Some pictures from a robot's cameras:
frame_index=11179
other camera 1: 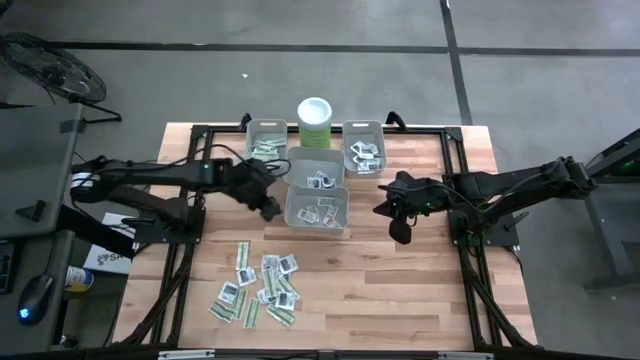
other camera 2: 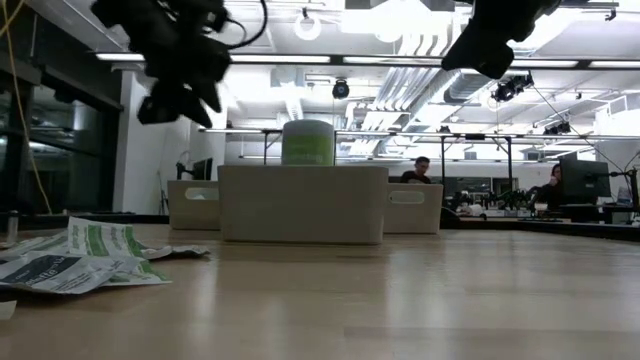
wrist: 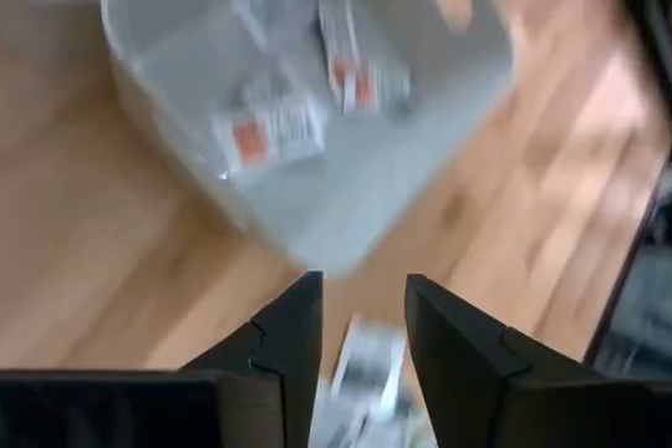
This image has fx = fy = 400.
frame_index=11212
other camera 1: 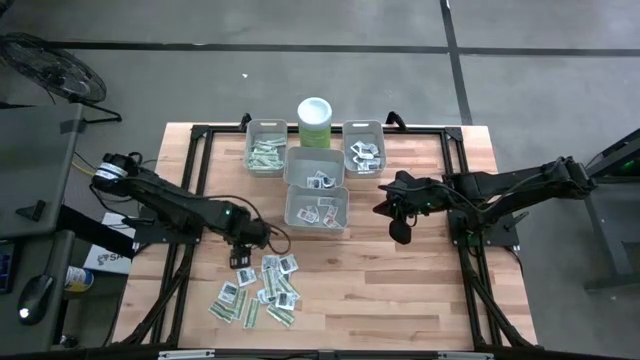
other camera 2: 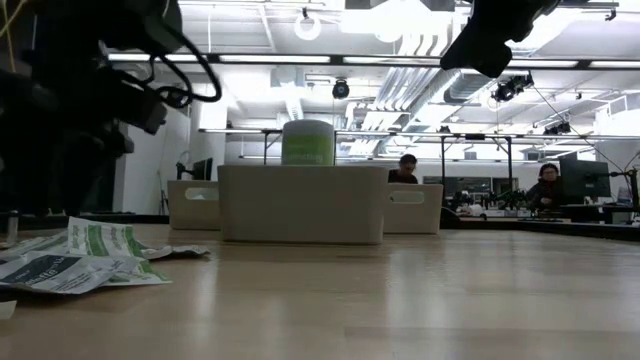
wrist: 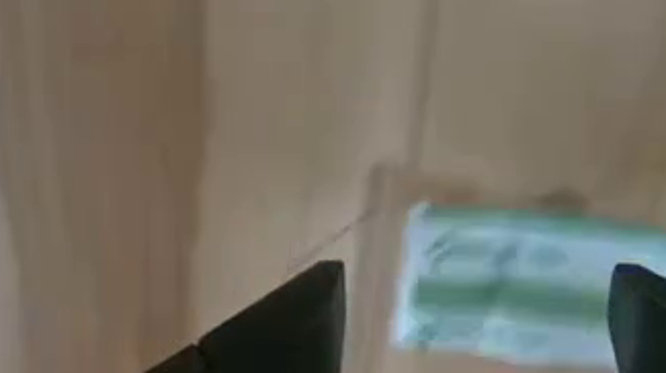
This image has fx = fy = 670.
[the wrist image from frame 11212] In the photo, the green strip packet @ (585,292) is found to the right of the gripper.
